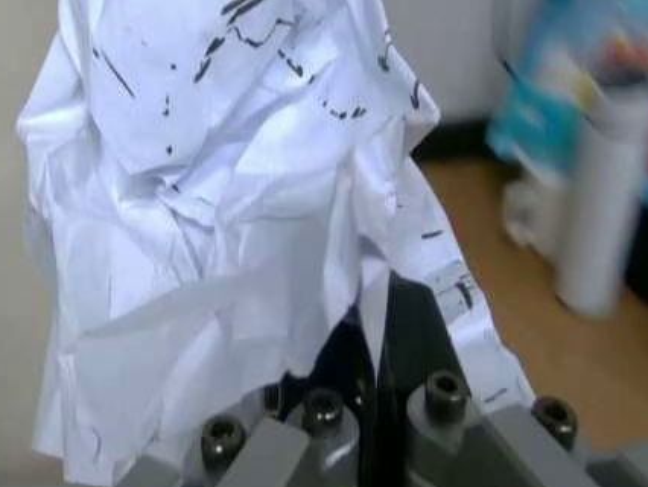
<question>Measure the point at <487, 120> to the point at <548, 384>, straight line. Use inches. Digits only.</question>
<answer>14.7</answer>
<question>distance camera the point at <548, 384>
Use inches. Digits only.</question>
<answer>23.2</answer>
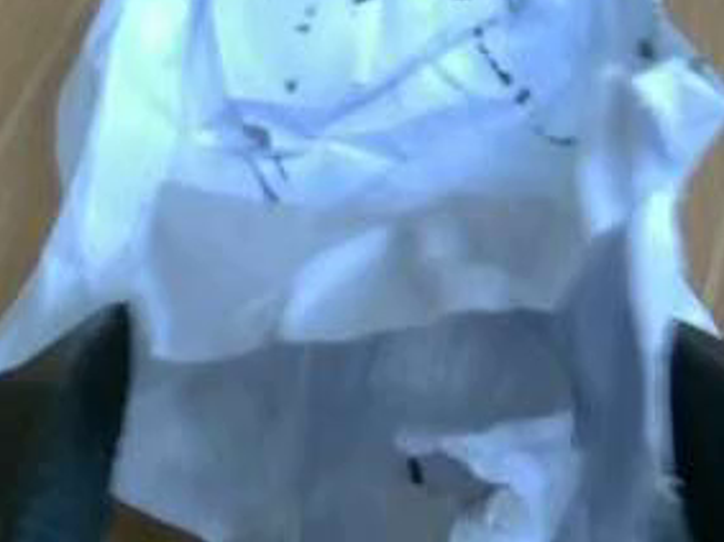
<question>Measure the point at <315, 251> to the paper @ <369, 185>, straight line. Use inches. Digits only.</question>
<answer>0.6</answer>
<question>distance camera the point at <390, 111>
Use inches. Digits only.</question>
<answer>5.7</answer>
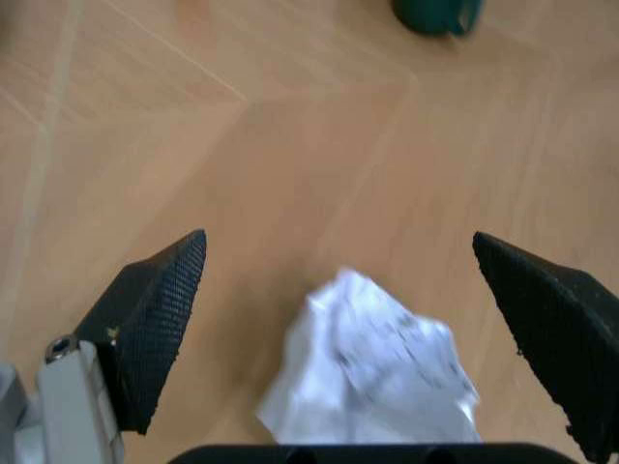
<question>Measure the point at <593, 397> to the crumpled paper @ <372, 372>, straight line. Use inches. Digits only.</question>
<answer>5.7</answer>
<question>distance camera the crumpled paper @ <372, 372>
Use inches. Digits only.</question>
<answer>8.3</answer>
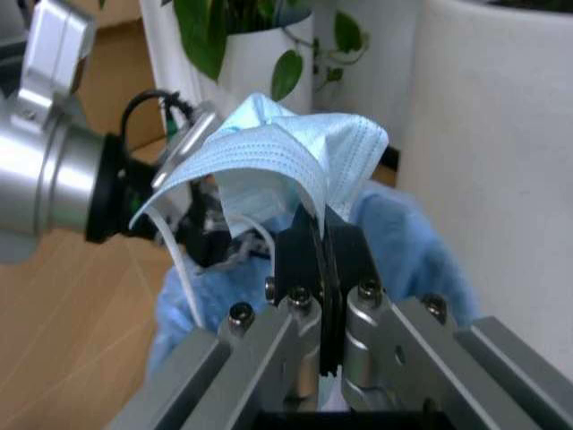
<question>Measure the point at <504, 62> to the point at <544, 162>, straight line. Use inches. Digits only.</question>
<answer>3.1</answer>
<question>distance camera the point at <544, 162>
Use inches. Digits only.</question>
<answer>10.3</answer>
